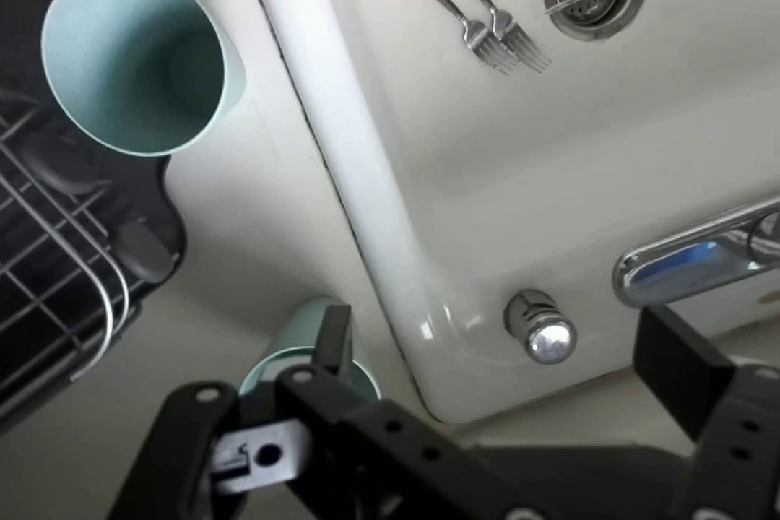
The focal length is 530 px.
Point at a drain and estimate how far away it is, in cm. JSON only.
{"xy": [591, 22], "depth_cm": 57.5}
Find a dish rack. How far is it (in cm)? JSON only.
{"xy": [24, 318], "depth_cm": 38.1}
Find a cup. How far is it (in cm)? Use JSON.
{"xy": [142, 63], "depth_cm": 34.2}
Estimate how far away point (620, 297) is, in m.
0.452
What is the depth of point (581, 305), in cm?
45.3
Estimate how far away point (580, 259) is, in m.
0.447
